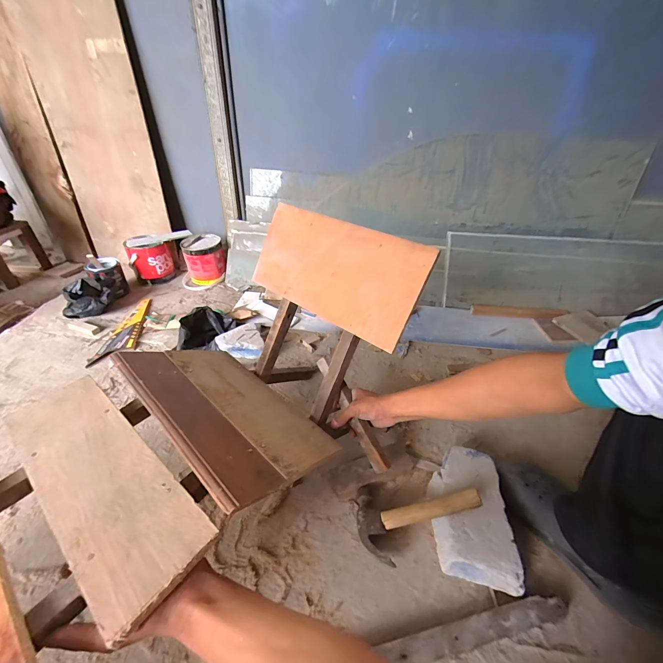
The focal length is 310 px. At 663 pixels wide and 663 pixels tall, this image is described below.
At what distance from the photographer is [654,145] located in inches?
45.26

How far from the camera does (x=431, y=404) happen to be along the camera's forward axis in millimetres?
488

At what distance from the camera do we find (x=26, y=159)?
1206 millimetres

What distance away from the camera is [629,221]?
1.195 m

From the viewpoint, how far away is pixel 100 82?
1011mm

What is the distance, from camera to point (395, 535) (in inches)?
21.96

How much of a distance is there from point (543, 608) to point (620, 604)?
111 mm

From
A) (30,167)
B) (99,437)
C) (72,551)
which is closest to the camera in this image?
(72,551)

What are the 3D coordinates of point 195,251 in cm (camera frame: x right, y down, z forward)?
(-51.0, -30.2, 114.7)

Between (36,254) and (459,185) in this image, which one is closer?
(459,185)

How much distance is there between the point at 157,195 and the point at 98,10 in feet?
1.674

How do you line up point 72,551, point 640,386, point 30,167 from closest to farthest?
point 640,386
point 72,551
point 30,167

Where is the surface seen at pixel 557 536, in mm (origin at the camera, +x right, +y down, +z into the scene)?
(387, 352, 524)

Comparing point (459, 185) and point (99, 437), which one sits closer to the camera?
point (99, 437)

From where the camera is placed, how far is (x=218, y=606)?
0.965 ft

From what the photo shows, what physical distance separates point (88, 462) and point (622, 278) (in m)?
1.655

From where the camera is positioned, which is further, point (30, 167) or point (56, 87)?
point (30, 167)

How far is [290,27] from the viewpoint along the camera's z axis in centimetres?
90.5

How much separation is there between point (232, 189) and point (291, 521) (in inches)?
44.89

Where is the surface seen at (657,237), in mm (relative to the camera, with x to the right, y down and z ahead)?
(1268, -366, 1187)

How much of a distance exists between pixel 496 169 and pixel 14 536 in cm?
166.3

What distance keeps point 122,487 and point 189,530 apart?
0.105 meters

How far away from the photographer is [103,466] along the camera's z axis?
0.380m
